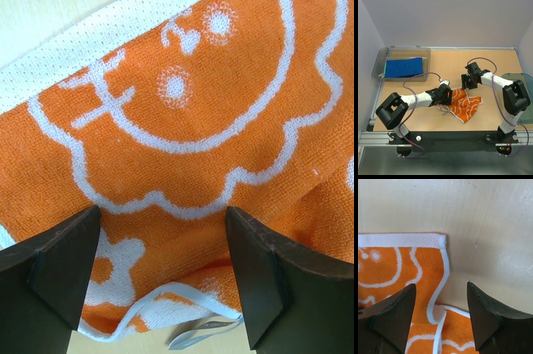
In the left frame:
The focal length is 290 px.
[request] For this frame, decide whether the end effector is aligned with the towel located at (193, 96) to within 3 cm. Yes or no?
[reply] no
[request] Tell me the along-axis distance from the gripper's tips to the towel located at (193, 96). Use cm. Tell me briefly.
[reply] 4 cm more.
